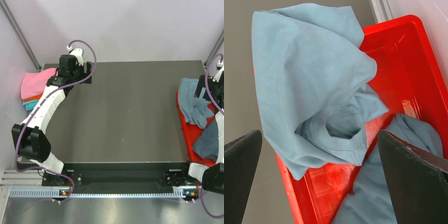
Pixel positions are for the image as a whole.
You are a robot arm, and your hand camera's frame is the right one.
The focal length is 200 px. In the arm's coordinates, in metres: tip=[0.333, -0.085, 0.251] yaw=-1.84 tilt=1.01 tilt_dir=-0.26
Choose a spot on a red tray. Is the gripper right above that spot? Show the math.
Red tray: at (413, 69)
Where the gripper would land: (320, 133)
Offset right in the picture: about 0.172 m
Offset up in the picture: about 0.118 m
Picture right, in the arm's axes = (cos(yaw), sin(yaw)) = (cos(-1.84), sin(-1.84)) = (-0.266, -0.964)
Picture up, in the arm's axes = (-sin(yaw), cos(yaw)) = (0.964, -0.266)
Move = offset right * picture right + offset up * picture up = 0.172 * (-0.266, -0.964) + 0.118 * (0.964, -0.266) = (0.068, -0.197) m
New position = tip + move = (0.333, -0.085) + (0.068, -0.197) = (0.401, -0.282) m
Length of the move = sqrt(0.068^2 + (-0.197)^2) = 0.208 m
Lined up (within 0.02 m)? 0.208 >= 0.02, so no
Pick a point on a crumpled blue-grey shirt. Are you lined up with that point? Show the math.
Crumpled blue-grey shirt: at (309, 74)
Where the gripper would land: (320, 133)
Offset right in the picture: about -0.017 m
Offset up in the picture: about 0.084 m
Picture right, in the arm's axes = (cos(yaw), sin(yaw)) = (cos(-1.84), sin(-1.84)) = (-0.266, -0.964)
Picture up, in the arm's axes = (-sin(yaw), cos(yaw)) = (0.964, -0.266)
Move = offset right * picture right + offset up * picture up = -0.017 * (-0.266, -0.964) + 0.084 * (0.964, -0.266) = (0.085, -0.006) m
New position = tip + move = (0.333, -0.085) + (0.085, -0.006) = (0.418, -0.091) m
Length of the move = sqrt(0.085^2 + (-0.006)^2) = 0.085 m
Lined up (within 0.02 m)? 0.085 >= 0.02, so no
